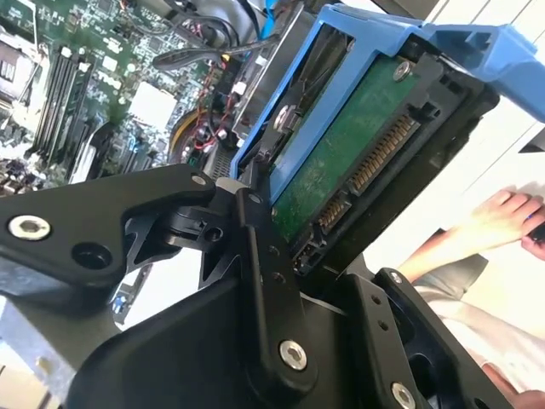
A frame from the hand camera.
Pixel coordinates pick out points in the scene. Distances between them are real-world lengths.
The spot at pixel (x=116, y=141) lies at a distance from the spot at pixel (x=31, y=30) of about 0.140 metres.
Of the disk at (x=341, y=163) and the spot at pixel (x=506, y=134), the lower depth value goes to the disk at (x=341, y=163).
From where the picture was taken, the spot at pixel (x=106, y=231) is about 0.072 metres away.
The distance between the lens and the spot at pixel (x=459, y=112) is 0.082 metres.
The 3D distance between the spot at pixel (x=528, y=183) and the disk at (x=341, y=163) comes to 0.608 metres.
